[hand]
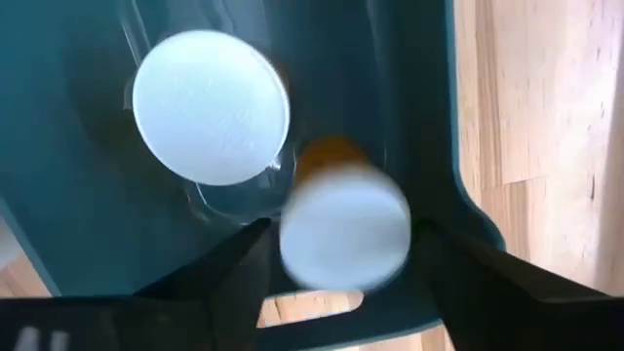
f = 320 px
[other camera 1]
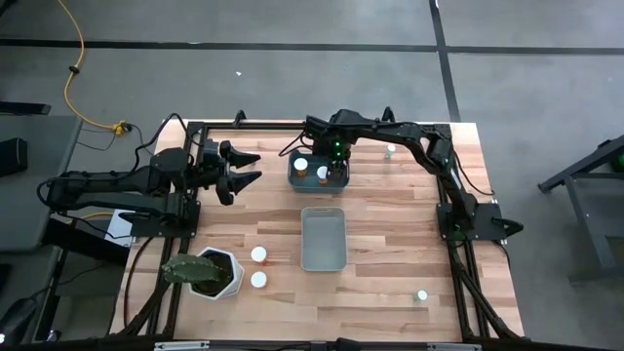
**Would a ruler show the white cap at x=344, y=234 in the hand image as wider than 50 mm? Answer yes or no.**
no

